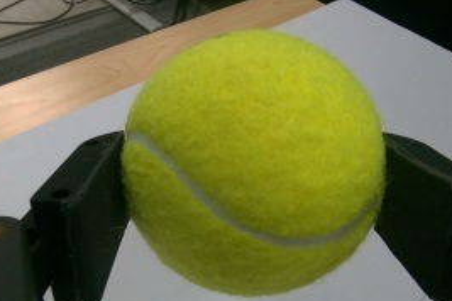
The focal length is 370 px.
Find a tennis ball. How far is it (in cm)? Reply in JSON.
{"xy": [253, 151], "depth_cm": 7.9}
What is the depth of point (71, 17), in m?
1.72
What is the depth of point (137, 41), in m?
0.45
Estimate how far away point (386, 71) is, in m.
0.42
